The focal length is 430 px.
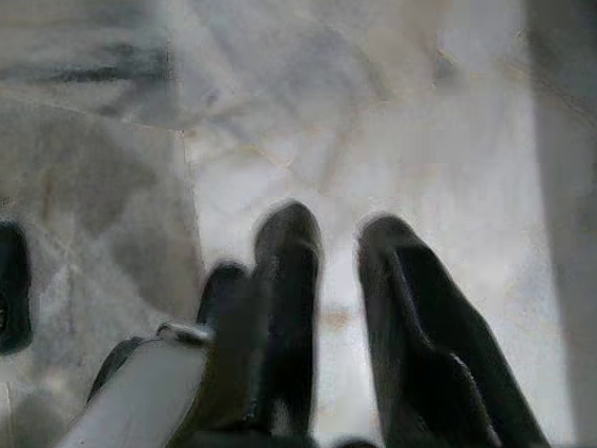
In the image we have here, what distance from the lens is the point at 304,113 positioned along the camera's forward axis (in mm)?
662

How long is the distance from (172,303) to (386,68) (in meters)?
0.49

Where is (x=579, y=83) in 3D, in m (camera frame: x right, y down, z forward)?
(0.504, -0.252, 0.748)

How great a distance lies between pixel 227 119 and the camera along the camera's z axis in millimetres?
652

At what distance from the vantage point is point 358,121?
26.36 inches

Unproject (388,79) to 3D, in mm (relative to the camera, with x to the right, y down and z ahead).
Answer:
(144, -232, 675)

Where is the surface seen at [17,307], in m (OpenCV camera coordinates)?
(-0.386, 0.114, 0.591)

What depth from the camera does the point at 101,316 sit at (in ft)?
2.10

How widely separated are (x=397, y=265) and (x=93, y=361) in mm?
681

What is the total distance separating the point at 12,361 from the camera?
2.091 ft

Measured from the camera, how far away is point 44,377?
63.6cm

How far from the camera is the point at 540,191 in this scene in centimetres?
70.5

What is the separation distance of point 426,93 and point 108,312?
23.65 inches

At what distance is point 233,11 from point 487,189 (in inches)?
19.58

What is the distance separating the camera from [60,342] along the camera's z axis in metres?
0.64

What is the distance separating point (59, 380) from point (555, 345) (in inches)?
30.32

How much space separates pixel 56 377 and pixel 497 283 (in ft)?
2.26

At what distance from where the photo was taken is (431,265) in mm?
75
